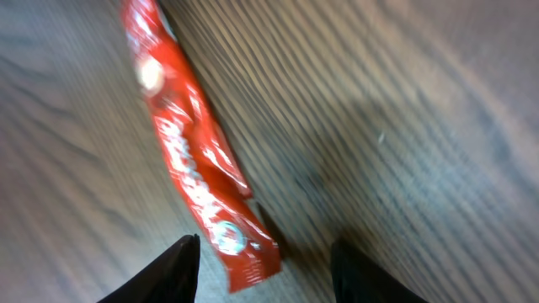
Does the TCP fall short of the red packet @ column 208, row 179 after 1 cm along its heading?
Yep

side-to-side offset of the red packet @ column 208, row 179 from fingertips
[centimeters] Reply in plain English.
To line the gripper up with the red packet @ column 208, row 179, it needs to move 2.6 cm left.

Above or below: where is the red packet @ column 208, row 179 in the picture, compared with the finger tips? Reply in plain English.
In the picture, the red packet @ column 208, row 179 is above the finger tips.

